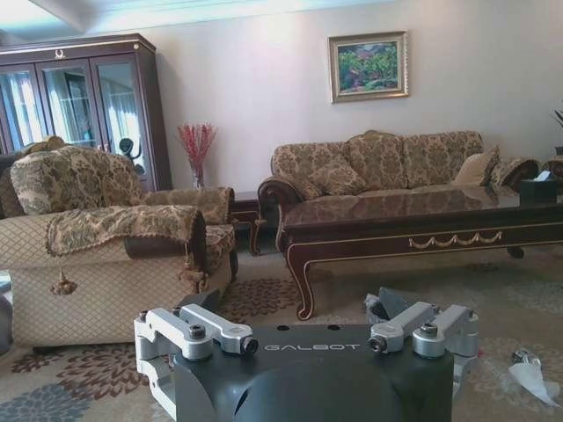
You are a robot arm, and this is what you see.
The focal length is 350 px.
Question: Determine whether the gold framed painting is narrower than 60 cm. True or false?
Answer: false

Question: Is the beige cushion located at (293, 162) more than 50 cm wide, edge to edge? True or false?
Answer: false

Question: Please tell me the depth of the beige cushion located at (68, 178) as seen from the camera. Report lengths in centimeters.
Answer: ~162.4 cm

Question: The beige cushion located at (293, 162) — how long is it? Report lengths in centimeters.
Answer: ~57.6 cm

